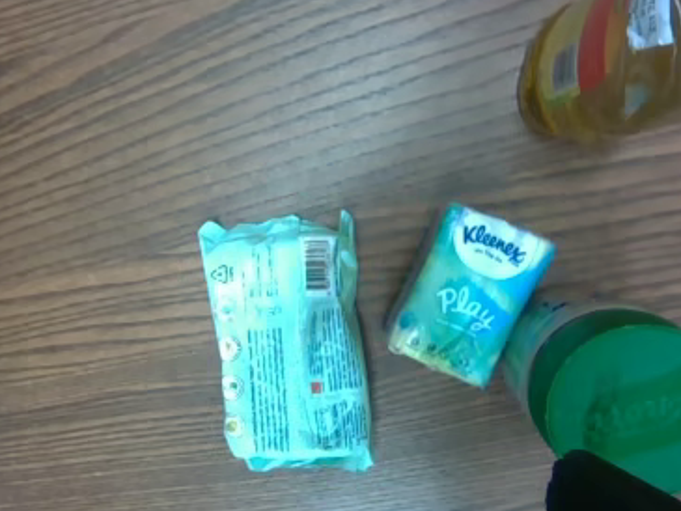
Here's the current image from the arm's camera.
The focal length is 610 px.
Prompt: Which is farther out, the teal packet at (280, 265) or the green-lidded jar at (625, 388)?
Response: The teal packet

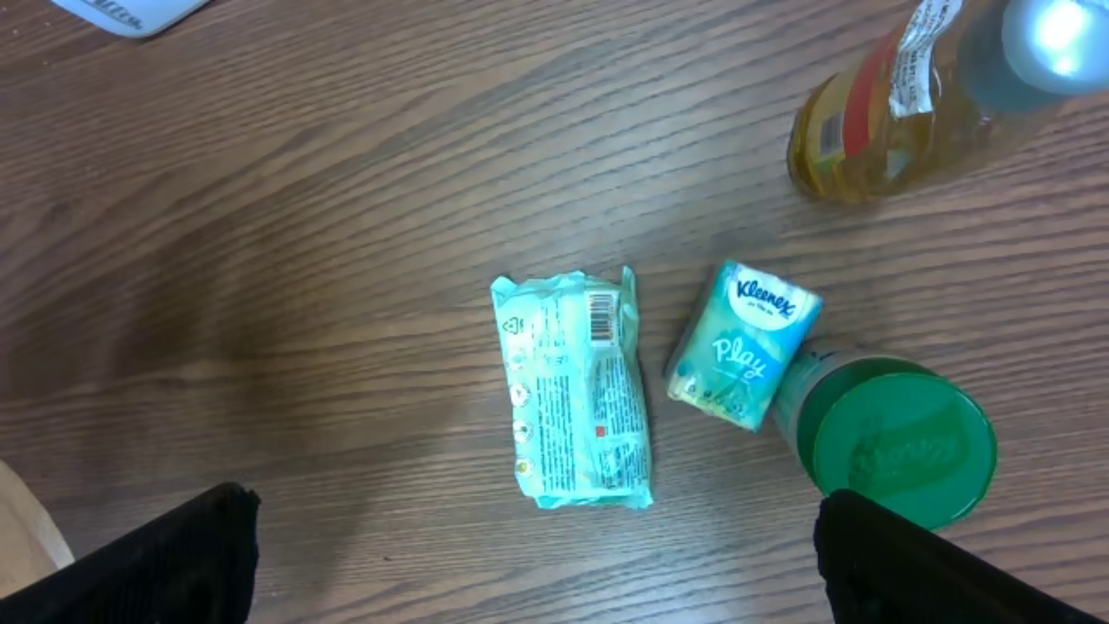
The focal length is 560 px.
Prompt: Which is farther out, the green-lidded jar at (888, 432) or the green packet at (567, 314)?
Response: The green packet

